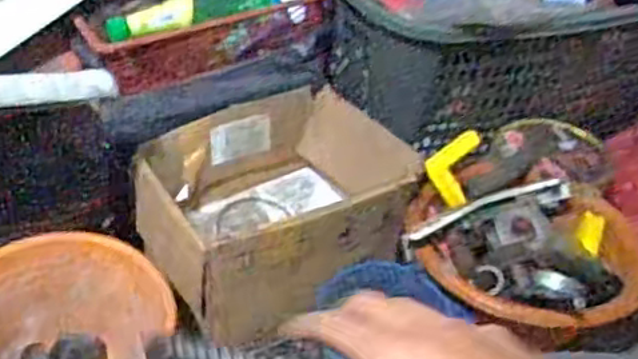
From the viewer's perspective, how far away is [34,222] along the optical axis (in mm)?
911

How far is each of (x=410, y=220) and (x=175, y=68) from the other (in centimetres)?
36.0

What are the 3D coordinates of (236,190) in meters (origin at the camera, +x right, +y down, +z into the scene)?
(-0.113, 0.014, 1.086)

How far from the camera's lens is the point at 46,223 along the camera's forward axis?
913 millimetres

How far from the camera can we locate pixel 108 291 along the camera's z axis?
0.917 meters

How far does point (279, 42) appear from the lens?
106.8 cm

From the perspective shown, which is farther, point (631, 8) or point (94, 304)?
point (631, 8)

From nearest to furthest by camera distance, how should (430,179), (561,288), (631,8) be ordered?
(561,288)
(430,179)
(631,8)

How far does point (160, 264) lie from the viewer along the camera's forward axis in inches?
37.12

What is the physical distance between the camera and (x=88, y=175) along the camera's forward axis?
0.936m

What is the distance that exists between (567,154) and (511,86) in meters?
0.119

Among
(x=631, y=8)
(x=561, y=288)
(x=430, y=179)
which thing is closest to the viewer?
(x=561, y=288)

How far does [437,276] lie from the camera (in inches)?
36.88

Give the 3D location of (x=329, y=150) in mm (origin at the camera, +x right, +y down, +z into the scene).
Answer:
(10, -39, 1097)

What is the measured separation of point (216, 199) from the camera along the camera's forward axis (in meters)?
1.073

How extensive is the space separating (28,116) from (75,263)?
18.2 centimetres

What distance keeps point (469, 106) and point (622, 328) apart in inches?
13.17

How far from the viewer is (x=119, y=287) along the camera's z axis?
916mm

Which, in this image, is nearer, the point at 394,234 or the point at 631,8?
the point at 394,234

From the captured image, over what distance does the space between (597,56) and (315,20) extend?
0.407 meters

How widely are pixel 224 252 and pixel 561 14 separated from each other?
63.5 centimetres

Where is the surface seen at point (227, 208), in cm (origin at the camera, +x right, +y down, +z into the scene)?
(-12.4, 3.9, 107.7)
